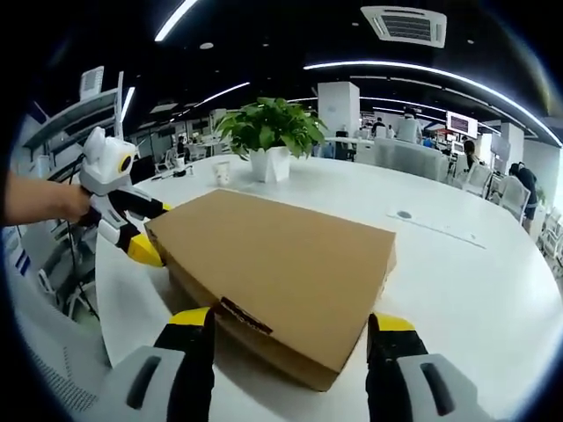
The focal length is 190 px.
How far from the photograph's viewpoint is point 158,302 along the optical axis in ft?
0.659

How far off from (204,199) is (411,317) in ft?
0.997

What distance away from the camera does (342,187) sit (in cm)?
58.1

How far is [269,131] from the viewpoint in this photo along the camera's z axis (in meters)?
0.483

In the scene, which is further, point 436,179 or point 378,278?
point 436,179

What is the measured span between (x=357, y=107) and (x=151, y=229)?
6.081 m

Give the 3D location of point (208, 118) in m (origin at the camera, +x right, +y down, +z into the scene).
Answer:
(-3.000, -3.996, 5.561)

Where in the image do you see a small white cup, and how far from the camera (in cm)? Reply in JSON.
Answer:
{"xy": [221, 171], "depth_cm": 64.2}

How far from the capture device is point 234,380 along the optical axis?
12.5 centimetres

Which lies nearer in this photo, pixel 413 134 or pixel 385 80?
pixel 413 134

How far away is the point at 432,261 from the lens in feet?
0.823

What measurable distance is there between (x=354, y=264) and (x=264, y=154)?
0.552 m

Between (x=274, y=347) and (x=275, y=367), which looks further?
(x=275, y=367)

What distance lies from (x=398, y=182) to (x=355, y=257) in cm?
69.8

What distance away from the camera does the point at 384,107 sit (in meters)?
4.795

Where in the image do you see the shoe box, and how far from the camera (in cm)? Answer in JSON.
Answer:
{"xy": [281, 268], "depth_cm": 11.9}

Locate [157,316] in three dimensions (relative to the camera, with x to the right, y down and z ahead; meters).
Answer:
(-0.177, 0.122, 0.180)

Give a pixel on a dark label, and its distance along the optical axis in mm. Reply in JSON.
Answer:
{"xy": [244, 318], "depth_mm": 88}

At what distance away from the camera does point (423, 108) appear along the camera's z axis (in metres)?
3.970

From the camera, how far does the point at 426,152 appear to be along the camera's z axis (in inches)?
30.24
